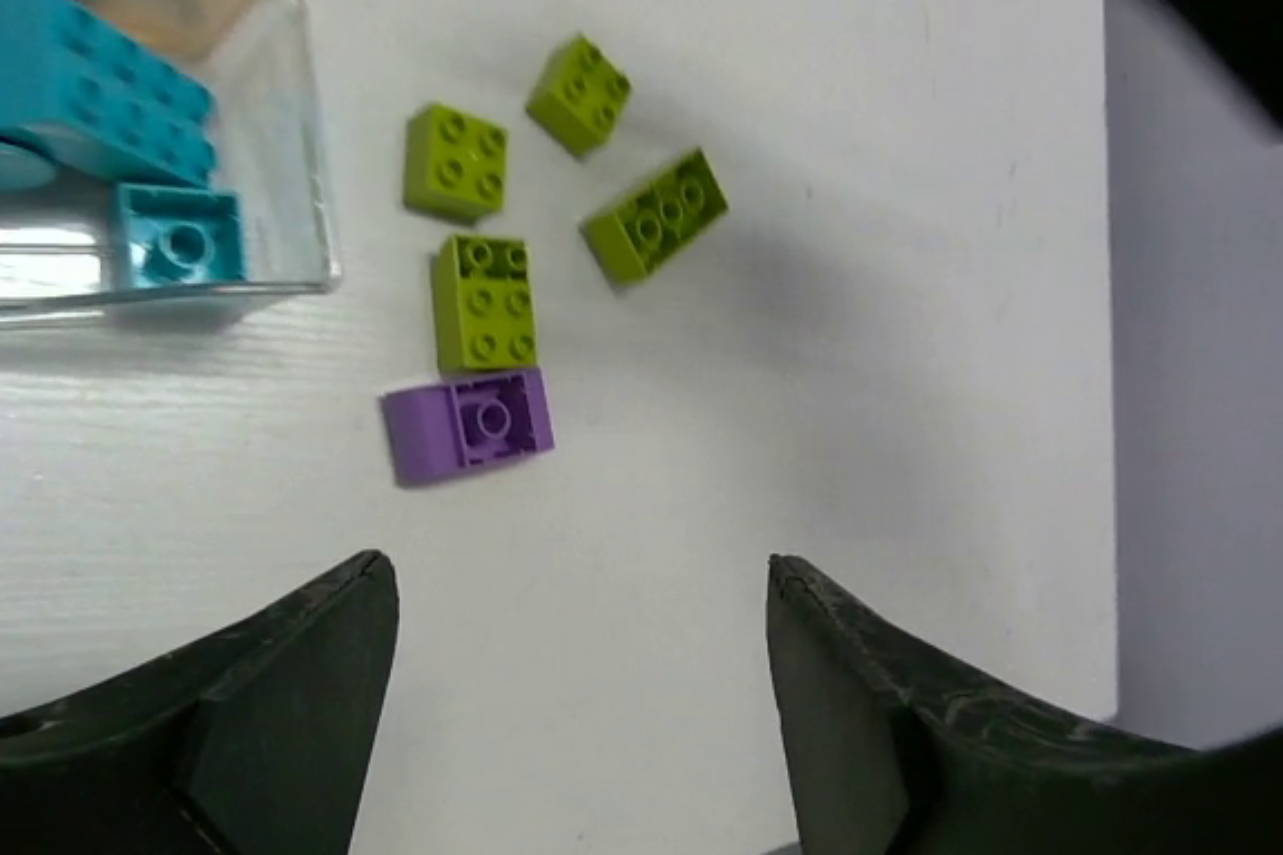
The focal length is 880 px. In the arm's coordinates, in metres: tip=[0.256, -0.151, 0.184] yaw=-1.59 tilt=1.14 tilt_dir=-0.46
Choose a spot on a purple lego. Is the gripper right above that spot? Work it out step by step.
Purple lego: pixel (456, 427)
Going straight down, the gripper lands at: (233, 558)
Gap right in the picture ≈ 0.065 m
Gap up in the picture ≈ 0.044 m
Picture right, in the arm's axes = (cos(yaw), sin(yaw)) = (cos(-1.59), sin(-1.59)) = (-0.019, -1.000)
Picture up, in the arm's axes = (-sin(yaw), cos(yaw)) = (1.000, -0.019)
Move = gap right * picture right + gap up * picture up = 0.065 * (-0.019, -1.000) + 0.044 * (1.000, -0.019) = (0.043, -0.066) m
New position = tip + move = (0.256, -0.151) + (0.043, -0.066) = (0.299, -0.217) m
Distance to move = sqrt(0.043^2 + (-0.066)^2) = 0.079 m
Lined up (within 0.02 m)? 0.079 >= 0.02, so no
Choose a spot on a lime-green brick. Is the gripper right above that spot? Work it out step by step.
Lime-green brick: pixel (456, 166)
Going straight down, the gripper lands at: (233, 558)
Gap right in the picture ≈ 0.061 m
Gap up in the picture ≈ 0.136 m
Picture right, in the arm's axes = (cos(yaw), sin(yaw)) = (cos(-1.59), sin(-1.59)) = (-0.019, -1.000)
Picture up, in the arm's axes = (-sin(yaw), cos(yaw)) = (1.000, -0.019)
Move = gap right * picture right + gap up * picture up = 0.061 * (-0.019, -1.000) + 0.136 * (1.000, -0.019) = (0.135, -0.064) m
New position = tip + move = (0.256, -0.151) + (0.135, -0.064) = (0.391, -0.215) m
Distance to move = sqrt(0.135^2 + (-0.064)^2) = 0.149 m
Lined up (within 0.02 m)? 0.149 >= 0.02, so no
